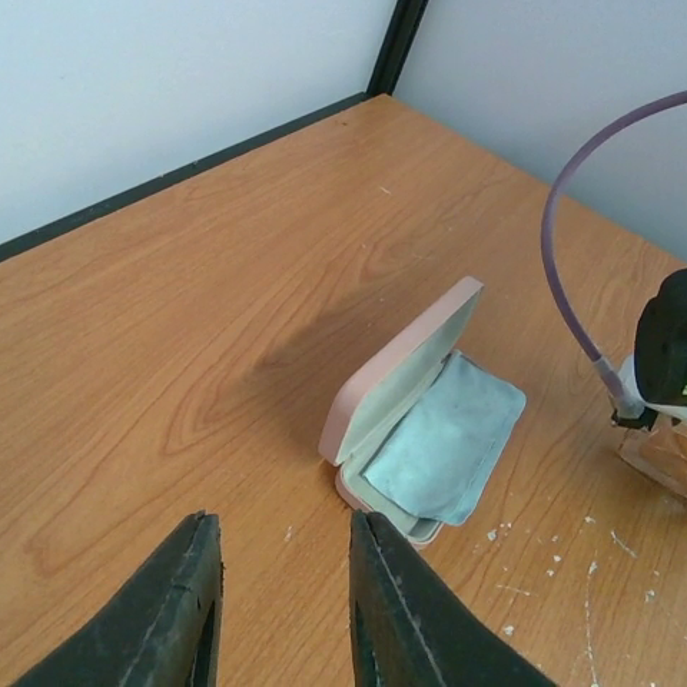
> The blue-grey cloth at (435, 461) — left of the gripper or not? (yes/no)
no
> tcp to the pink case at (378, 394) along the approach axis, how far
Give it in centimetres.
21.3
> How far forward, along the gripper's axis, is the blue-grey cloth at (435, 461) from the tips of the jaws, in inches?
9.4
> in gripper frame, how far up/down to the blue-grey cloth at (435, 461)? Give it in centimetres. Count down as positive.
15.7
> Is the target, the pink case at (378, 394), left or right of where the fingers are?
right
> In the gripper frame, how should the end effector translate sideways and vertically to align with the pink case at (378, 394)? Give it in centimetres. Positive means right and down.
[5.5, 9.1]
